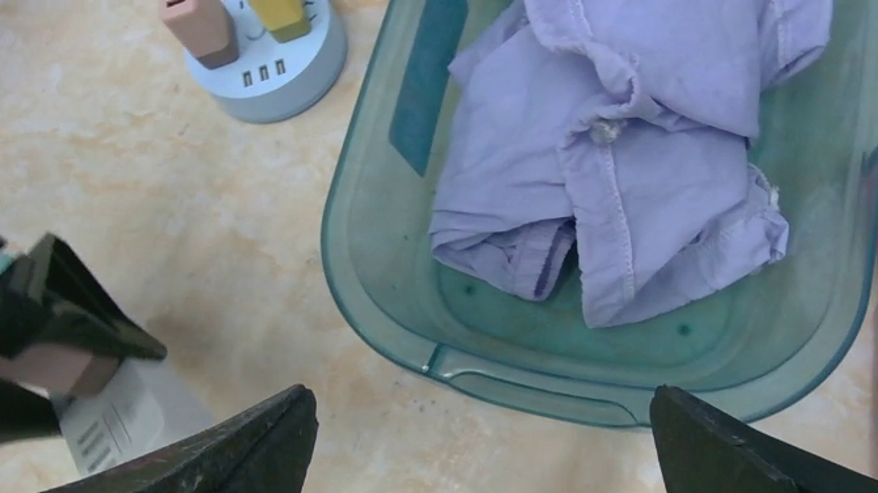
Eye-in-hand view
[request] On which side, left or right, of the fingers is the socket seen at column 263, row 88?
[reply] Left
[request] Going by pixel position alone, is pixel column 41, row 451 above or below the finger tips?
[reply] Below
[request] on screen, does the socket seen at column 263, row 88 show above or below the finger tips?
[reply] Above
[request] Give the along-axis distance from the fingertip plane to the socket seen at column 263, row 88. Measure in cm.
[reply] Roughly 27.8 centimeters
